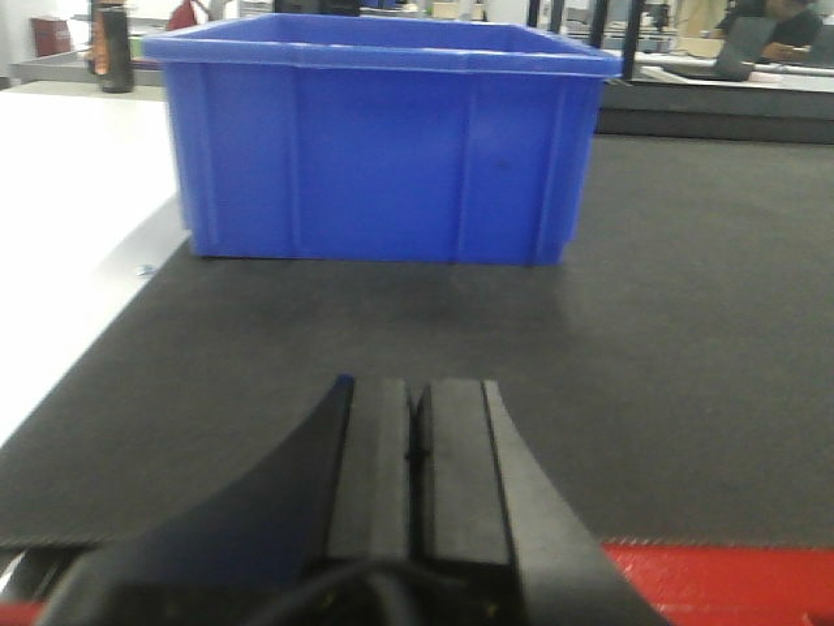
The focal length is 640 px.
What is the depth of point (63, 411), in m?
0.34
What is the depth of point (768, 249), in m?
0.62
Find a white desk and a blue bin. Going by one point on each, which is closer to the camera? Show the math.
White desk: at (65, 222), depth: about 63.7 cm
Blue bin: at (379, 145), depth: about 49.2 cm
Compare the depths: 49.2 < 63.7
Closer: blue bin
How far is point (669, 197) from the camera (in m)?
0.76
